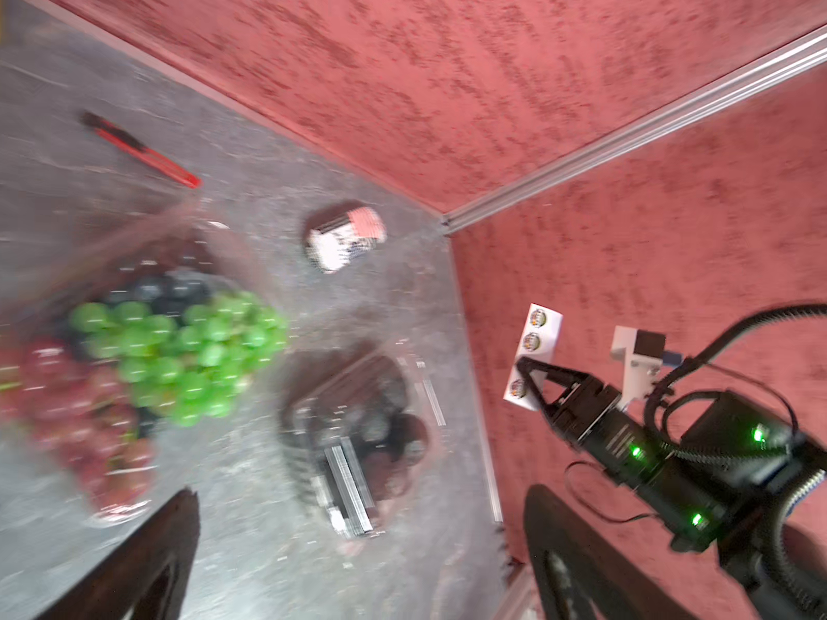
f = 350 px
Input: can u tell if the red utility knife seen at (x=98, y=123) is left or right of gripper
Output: I'm going with left.
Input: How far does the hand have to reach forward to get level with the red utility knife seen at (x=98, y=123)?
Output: 284mm along the approach axis.
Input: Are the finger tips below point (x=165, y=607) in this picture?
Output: No.
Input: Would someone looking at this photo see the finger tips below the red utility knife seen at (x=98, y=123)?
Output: Yes.
